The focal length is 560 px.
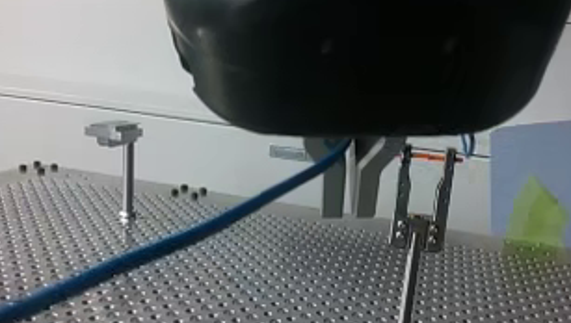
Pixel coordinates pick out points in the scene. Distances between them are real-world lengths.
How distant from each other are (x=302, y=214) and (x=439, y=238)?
41.1 cm

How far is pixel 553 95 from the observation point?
124.7cm

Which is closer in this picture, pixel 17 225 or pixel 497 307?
pixel 497 307

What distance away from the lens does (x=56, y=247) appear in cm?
56.6

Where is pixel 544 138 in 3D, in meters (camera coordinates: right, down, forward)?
(0.497, -0.045, 1.077)

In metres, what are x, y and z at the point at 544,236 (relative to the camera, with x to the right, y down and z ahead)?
(0.331, 0.096, 0.711)

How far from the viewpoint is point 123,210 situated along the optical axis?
26.46 inches

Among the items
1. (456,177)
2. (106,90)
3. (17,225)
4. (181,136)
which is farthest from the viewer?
(106,90)

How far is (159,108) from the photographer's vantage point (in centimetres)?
133.2

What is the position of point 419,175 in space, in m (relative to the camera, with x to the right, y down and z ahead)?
(0.277, 0.029, 1.160)

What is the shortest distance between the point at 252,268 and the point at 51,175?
0.415 meters

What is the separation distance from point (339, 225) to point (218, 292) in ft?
0.821

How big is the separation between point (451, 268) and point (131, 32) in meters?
1.248

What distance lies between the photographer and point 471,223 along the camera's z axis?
112.5 centimetres

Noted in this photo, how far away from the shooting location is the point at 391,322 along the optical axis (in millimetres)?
463

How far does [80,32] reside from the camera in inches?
64.11

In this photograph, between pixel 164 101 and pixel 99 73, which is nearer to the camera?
pixel 164 101

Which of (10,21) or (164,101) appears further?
(10,21)

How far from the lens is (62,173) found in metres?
0.843

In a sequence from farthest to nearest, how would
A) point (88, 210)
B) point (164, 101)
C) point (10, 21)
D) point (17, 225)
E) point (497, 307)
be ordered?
1. point (10, 21)
2. point (164, 101)
3. point (88, 210)
4. point (17, 225)
5. point (497, 307)

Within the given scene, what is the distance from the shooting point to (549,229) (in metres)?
0.711

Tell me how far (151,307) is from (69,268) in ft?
0.356

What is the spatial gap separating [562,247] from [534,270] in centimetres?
11.5
